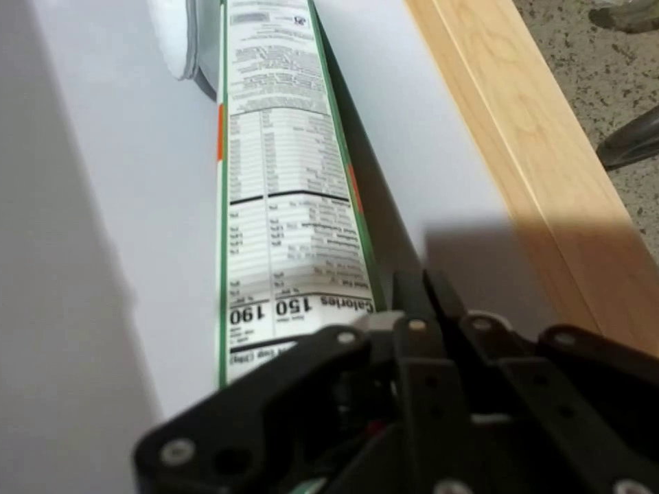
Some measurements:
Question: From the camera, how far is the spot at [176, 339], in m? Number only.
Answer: 0.42

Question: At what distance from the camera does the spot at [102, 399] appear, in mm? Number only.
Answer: 396

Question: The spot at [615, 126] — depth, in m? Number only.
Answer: 0.67

